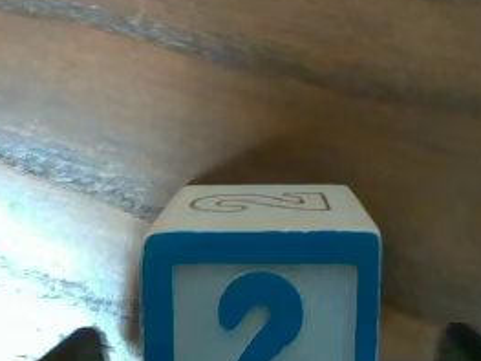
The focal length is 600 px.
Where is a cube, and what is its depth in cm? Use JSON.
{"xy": [260, 257], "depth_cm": 7.2}
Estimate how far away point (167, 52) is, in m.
0.100
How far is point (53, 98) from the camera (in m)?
0.101
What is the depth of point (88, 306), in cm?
10.6
